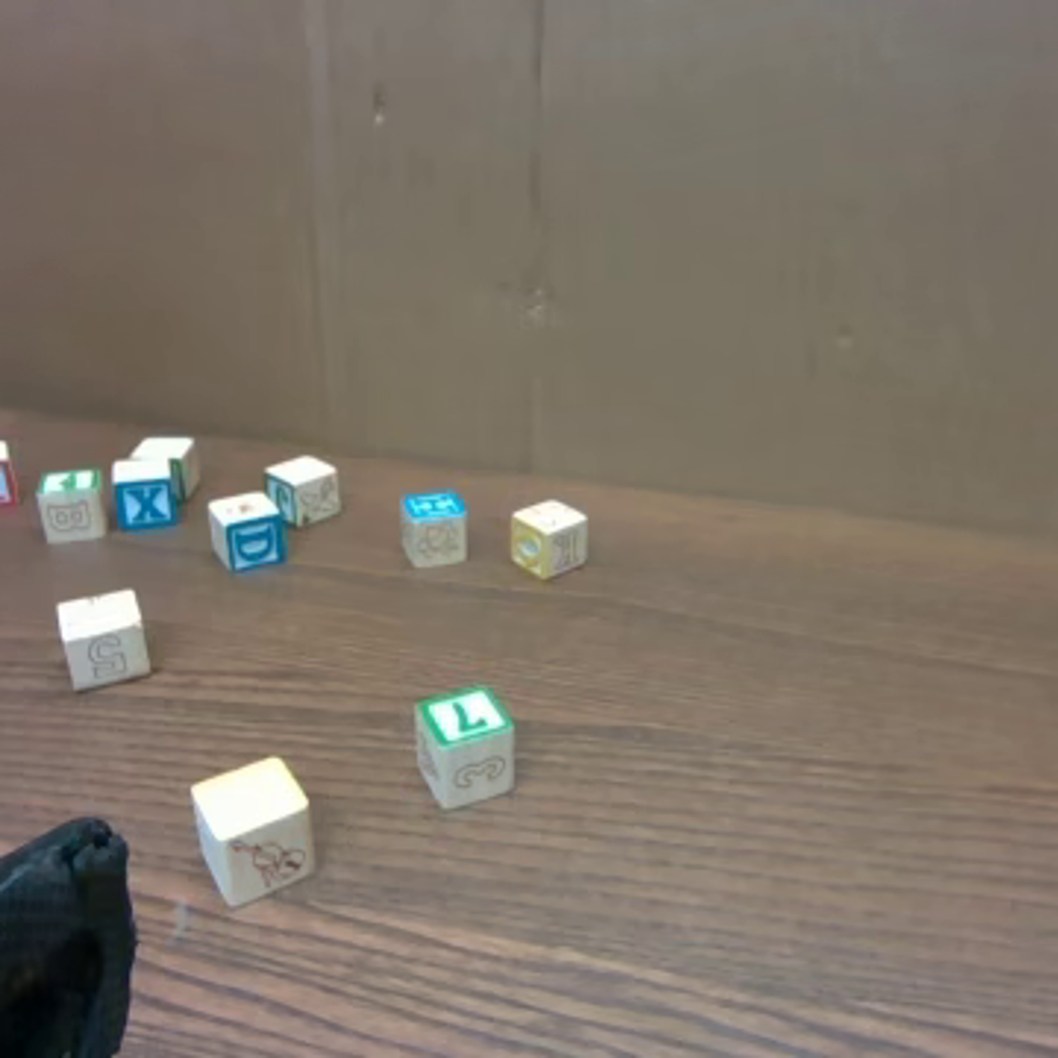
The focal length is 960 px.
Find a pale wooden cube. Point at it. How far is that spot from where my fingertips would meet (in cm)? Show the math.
Where the fingertips would meet: pixel (624, 875), depth ≈ 9.5 cm
Pale wooden cube: pixel (548, 527), depth ≈ 50.8 cm
Forward = object depth - fingertip depth = 50.8 - 9.5 = 41.3 cm
Right of the fingertips ≈ -4.1 cm
Down from the fingertips ≈ -3.3 cm
Total distance = √(forward² + right² + down²) = √(41.3² + (-4.1)² + (-3.3)²) = 41.6 cm
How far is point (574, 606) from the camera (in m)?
0.50
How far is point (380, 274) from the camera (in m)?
0.61
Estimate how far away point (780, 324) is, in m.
0.58
